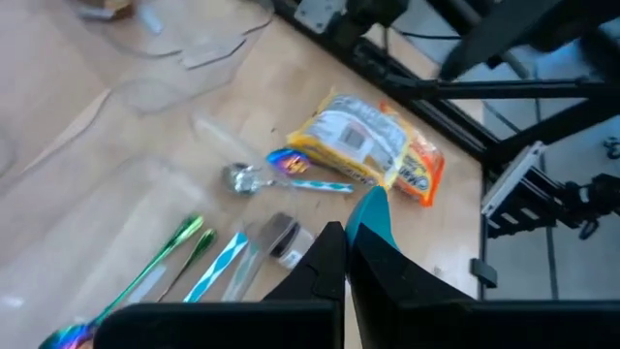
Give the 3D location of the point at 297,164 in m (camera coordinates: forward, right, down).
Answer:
(0.394, -0.018, -0.017)

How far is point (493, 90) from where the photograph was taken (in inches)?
18.81

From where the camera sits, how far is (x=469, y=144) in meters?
0.583

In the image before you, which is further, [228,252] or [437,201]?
[437,201]

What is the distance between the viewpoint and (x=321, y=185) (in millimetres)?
400

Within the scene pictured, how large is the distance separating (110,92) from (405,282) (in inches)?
14.48

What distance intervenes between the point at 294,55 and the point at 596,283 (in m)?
2.852

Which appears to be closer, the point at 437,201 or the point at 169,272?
the point at 169,272

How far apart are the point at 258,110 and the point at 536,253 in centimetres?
229.0

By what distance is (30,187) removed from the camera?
0.878ft

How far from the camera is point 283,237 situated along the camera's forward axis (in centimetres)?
31.6

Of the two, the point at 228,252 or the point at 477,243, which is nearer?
the point at 228,252

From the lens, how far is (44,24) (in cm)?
32.1

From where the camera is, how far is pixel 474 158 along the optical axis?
599mm

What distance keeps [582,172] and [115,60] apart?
11.356 feet

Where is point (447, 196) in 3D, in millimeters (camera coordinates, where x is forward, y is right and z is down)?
(519, 223, 31)

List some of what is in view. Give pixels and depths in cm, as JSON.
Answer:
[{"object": "teal plastic utensil", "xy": [371, 215], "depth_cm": 11.4}]

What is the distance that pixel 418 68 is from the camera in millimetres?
607
